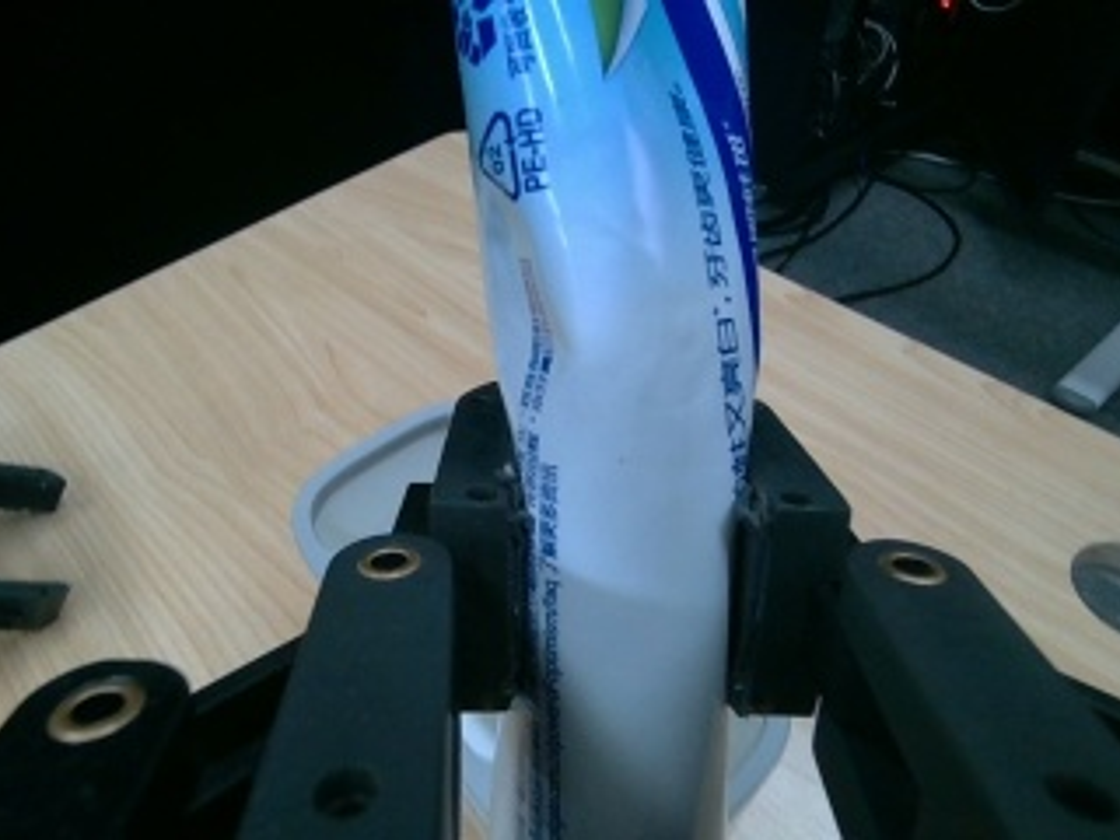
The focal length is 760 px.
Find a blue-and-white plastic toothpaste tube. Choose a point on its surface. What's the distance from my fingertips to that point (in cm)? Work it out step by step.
Where the fingertips would meet: at (604, 464), depth ≈ 11.2 cm
Blue-and-white plastic toothpaste tube: at (603, 78), depth ≈ 7.2 cm
Ahead = object depth − fingertip depth = 7.2 − 11.2 = -4.0 cm
Right of the fingertips ≈ -0.3 cm
Down from the fingertips ≈ -3.9 cm
Straight-line distance = √(ahead² + right² + down²) = √((-4.0)² + (-0.3)² + (-3.9)²) = 5.6 cm
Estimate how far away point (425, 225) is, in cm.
53.2
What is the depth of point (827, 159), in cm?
162.0
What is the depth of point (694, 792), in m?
0.085
